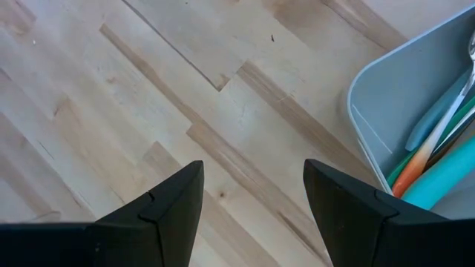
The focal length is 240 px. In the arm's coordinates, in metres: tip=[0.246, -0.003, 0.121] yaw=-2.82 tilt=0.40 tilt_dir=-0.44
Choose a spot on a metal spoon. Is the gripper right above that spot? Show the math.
Metal spoon: at (413, 170)
Going straight down, the gripper lands at: (286, 139)
Error right in the picture ≈ 0.101 m
Error up in the picture ≈ -0.020 m
Picture right, in the arm's axes = (cos(yaw), sin(yaw)) = (cos(-2.82), sin(-2.82)) = (-0.949, -0.316)
Picture up, in the arm's axes = (-sin(yaw), cos(yaw)) = (0.316, -0.949)
Move = error right × picture right + error up × picture up = 0.101 × (-0.949, -0.316) + (-0.020) × (0.316, -0.949) = (-0.102, -0.013) m
Target = tip + move = (0.246, -0.003) + (-0.102, -0.013) = (0.144, -0.016) m
Length of the move = √((-0.102)² + (-0.013)²) = 0.103 m
Lined up (within 0.02 m)? 0.103 ≥ 0.02, so no
